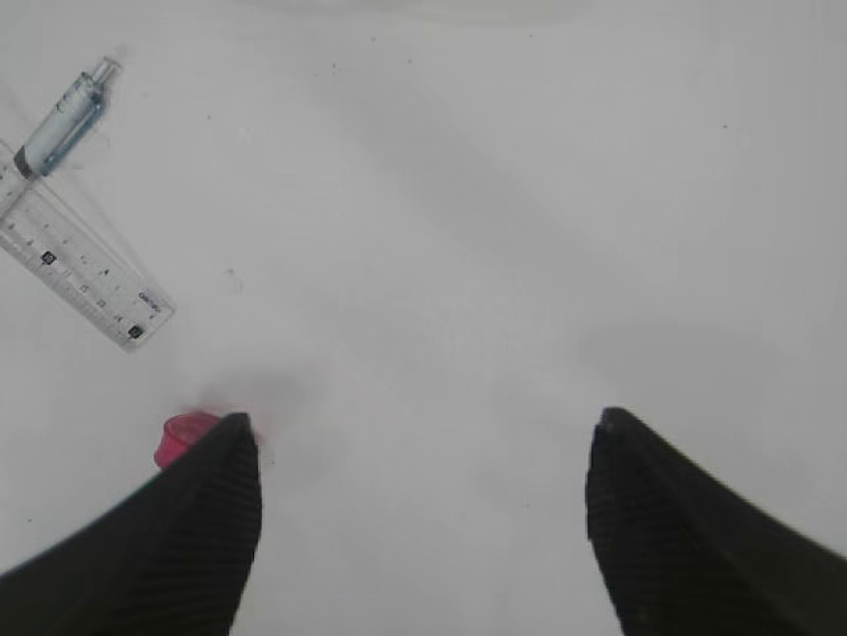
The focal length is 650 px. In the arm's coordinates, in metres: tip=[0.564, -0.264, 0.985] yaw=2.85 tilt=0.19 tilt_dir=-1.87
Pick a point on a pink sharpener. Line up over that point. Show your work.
Pink sharpener: at (183, 429)
Where the gripper would land: (411, 251)
Error right in the image ≈ -0.103 m
Error up in the image ≈ -0.077 m
Image right, in the arm's axes = (cos(yaw), sin(yaw)) = (cos(2.85), sin(2.85)) = (-0.958, 0.287)
Image up, in the arm's axes = (-sin(yaw), cos(yaw)) = (-0.287, -0.958)
Move = error right * image right + error up * image up = -0.103 * (-0.958, 0.287) + (-0.077) * (-0.287, -0.958) = (0.121, 0.044) m
Target = tip + move = (0.564, -0.264) + (0.121, 0.044) = (0.685, -0.220) m
Length of the move = sqrt(0.121^2 + 0.044^2) = 0.129 m
Already lined up (within 0.02 m)? 0.129 >= 0.02, so no
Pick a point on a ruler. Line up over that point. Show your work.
Ruler: at (43, 232)
Where the gripper would land: (411, 251)
Error right in the image ≈ -0.169 m
Error up in the image ≈ 0.009 m
Image right, in the arm's axes = (cos(yaw), sin(yaw)) = (cos(2.85), sin(2.85)) = (-0.958, 0.287)
Image up, in the arm's axes = (-sin(yaw), cos(yaw)) = (-0.287, -0.958)
Move = error right * image right + error up * image up = -0.169 * (-0.958, 0.287) + 0.009 * (-0.287, -0.958) = (0.159, -0.057) m
Target = tip + move = (0.564, -0.264) + (0.159, -0.057) = (0.723, -0.321) m
Length of the move = sqrt(0.159^2 + (-0.057)^2) = 0.169 m
Already lined up (within 0.02 m)? 0.169 >= 0.02, so no
